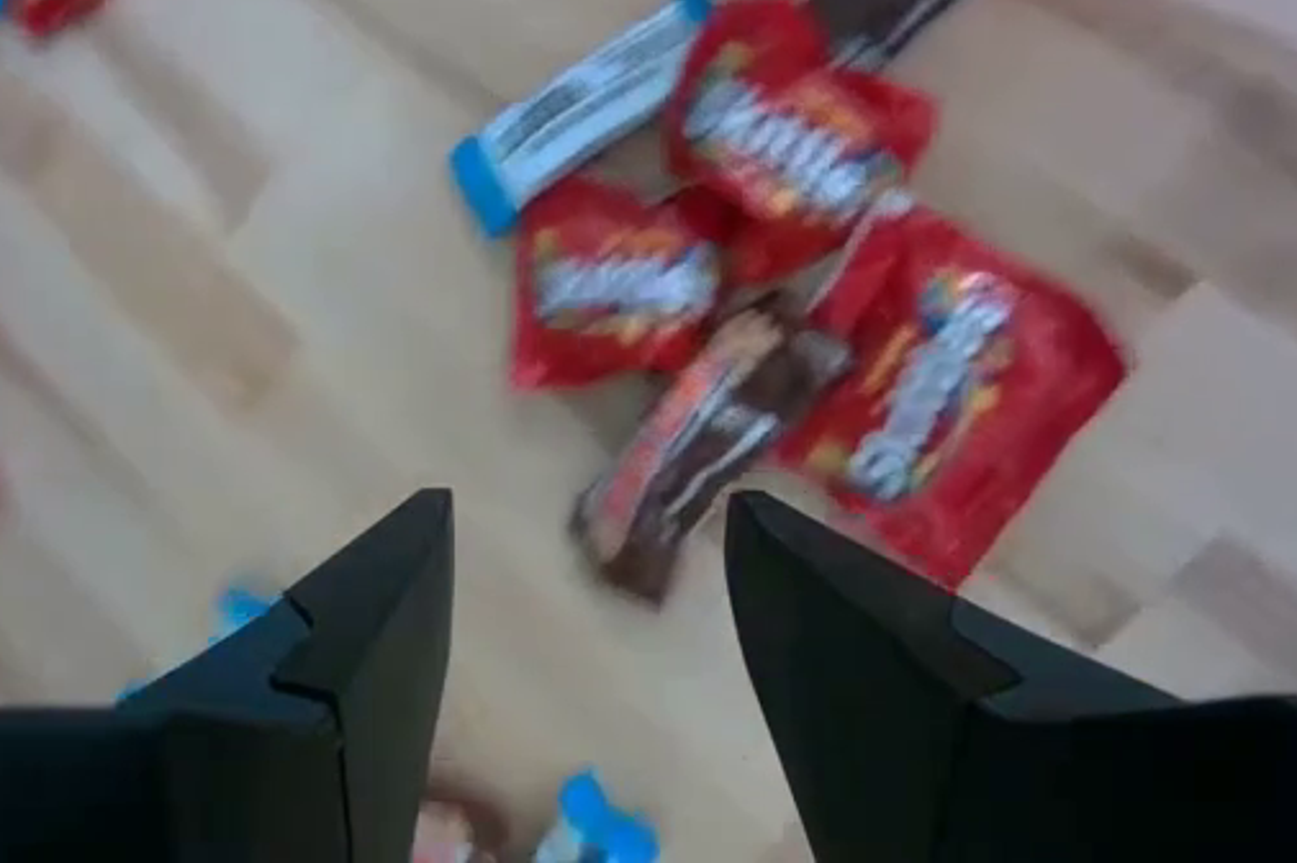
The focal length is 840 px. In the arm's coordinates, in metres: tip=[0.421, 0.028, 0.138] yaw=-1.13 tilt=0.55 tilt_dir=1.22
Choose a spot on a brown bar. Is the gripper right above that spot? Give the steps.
Brown bar: at (705, 466)
Spot straight below the gripper: (762, 472)
Offset right in the picture ≈ -0.013 m
Offset up in the picture ≈ 0.002 m
Picture right, in the arm's axes = (cos(yaw), sin(yaw)) = (cos(-1.13), sin(-1.13)) = (0.427, -0.904)
Picture up, in the arm's axes = (-sin(yaw), cos(yaw)) = (0.904, 0.427)
Move = offset right × picture right + offset up × picture up = -0.013 × (0.427, -0.904) + 0.002 × (0.904, 0.427) = (-0.004, 0.013) m
Target = tip + move = (0.421, 0.028) + (-0.004, 0.013) = (0.417, 0.041) m
Length of the move = √((-0.004)² + 0.013²) = 0.014 m
Lined up (within 0.02 m)? 0.014 < 0.02, so yes
